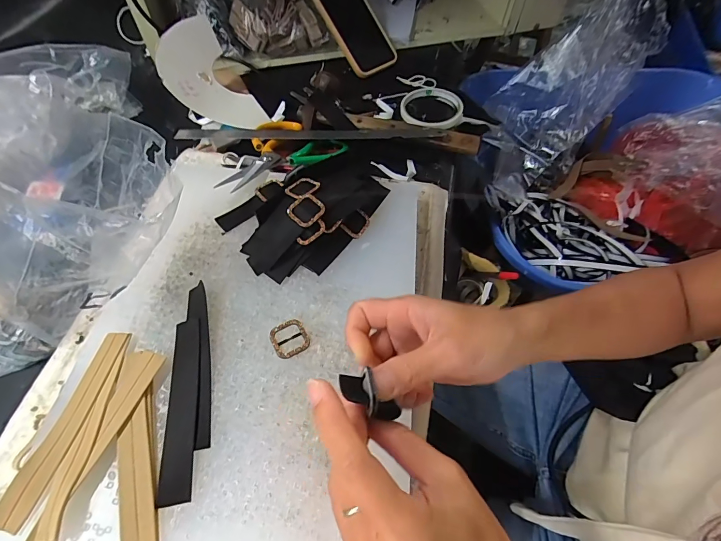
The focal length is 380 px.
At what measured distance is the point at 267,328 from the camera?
1.013ft

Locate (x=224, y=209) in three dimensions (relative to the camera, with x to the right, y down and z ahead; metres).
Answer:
(-0.134, -0.061, 0.373)

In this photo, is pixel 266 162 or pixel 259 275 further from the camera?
pixel 266 162

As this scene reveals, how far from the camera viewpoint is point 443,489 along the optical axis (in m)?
0.184

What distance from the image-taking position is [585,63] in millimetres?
624

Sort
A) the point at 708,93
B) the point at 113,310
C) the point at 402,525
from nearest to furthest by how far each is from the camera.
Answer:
1. the point at 402,525
2. the point at 113,310
3. the point at 708,93

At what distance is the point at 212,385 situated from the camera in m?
0.283

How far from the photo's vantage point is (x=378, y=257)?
1.168 ft

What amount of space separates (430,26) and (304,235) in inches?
20.27

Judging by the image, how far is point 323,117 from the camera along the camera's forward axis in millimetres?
493

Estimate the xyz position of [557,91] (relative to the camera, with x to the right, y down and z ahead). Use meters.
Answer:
(0.350, -0.318, 0.669)

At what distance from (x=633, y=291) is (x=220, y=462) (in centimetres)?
33.6

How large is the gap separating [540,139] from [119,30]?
2.419 feet

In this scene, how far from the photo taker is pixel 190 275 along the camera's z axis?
33.4 centimetres

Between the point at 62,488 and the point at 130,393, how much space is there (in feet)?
0.210

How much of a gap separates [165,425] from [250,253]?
151mm

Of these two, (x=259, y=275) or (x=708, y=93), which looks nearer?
(x=259, y=275)

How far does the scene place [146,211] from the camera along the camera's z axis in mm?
301

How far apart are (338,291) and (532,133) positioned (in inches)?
23.14

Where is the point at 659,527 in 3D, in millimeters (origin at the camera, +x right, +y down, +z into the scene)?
(207, 177, 260)

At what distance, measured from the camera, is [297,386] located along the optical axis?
11.22 inches

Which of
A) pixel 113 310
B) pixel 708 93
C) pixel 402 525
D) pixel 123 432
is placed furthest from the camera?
pixel 708 93

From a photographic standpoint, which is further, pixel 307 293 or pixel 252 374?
pixel 307 293
